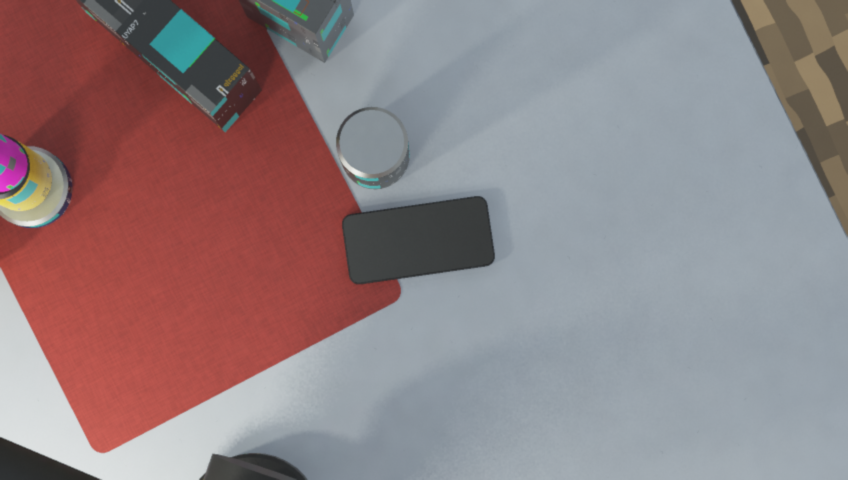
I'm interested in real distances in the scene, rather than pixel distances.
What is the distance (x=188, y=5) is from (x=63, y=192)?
245 millimetres

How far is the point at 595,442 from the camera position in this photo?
2.11 metres

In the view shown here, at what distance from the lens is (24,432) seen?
211.4 cm

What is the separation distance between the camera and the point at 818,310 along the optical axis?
2.12 metres

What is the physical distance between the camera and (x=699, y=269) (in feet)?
6.96

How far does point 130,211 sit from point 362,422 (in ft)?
1.10

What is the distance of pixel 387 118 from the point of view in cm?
202.8

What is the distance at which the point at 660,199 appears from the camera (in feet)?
6.99

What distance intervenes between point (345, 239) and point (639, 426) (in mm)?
371

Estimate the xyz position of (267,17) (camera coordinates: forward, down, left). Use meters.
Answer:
(2.059, -0.231, 0.162)

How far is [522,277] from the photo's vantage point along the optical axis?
212.4 centimetres

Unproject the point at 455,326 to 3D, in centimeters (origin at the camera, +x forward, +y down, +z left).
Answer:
(212.0, 9.2, -3.4)

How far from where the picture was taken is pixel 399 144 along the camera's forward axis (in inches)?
79.76

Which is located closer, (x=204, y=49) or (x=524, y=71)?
(x=204, y=49)

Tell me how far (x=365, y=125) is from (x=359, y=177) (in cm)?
5.4

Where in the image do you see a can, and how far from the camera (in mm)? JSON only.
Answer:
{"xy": [373, 147], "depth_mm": 2026}
